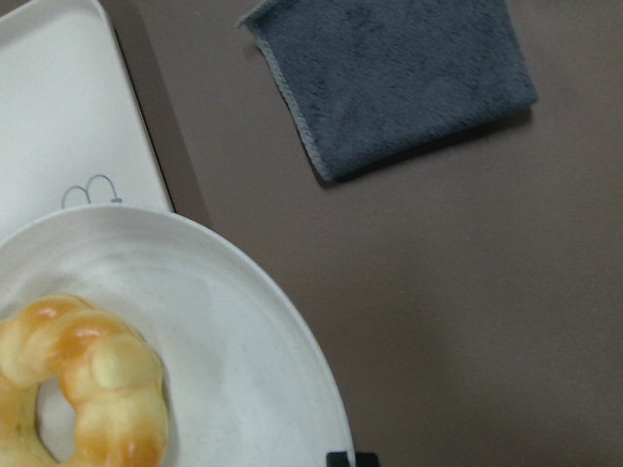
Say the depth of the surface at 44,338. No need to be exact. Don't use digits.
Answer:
seventeen centimetres
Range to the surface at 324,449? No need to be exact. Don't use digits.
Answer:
sixteen centimetres
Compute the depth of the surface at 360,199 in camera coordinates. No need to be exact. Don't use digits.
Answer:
twenty-six centimetres
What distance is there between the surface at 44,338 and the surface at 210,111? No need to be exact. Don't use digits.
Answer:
sixteen centimetres
